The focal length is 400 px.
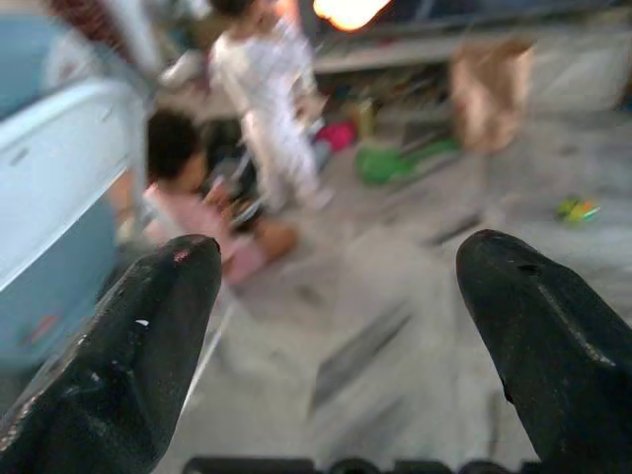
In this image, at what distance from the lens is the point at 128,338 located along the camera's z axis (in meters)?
0.060

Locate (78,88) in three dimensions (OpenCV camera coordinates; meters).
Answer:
(-0.301, -0.185, 0.502)

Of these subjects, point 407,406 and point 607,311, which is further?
point 407,406

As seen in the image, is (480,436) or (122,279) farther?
(480,436)

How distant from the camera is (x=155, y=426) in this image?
66 mm

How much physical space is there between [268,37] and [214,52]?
0.168m

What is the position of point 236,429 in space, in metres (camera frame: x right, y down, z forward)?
(-0.182, 0.427, 0.890)

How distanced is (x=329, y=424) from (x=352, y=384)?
10.0 cm

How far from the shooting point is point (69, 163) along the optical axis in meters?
0.527

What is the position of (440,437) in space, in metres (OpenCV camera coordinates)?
(0.246, 0.408, 0.811)

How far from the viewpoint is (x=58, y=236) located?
0.564 metres

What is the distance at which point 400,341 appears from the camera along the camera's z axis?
0.976m

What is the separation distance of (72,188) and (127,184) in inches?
6.23

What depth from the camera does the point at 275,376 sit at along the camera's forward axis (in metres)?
0.967

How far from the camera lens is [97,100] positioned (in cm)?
53.3

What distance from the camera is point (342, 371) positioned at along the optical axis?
3.098 ft

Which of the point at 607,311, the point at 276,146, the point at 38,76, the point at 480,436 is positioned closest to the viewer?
the point at 607,311

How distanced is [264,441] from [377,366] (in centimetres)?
29.9

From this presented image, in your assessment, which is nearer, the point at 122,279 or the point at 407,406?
the point at 122,279

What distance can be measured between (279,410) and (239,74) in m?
0.880

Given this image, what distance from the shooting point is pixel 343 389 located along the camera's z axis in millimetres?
914

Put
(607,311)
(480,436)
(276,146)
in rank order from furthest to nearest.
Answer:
(276,146) → (480,436) → (607,311)

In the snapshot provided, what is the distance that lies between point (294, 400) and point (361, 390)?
0.154 metres
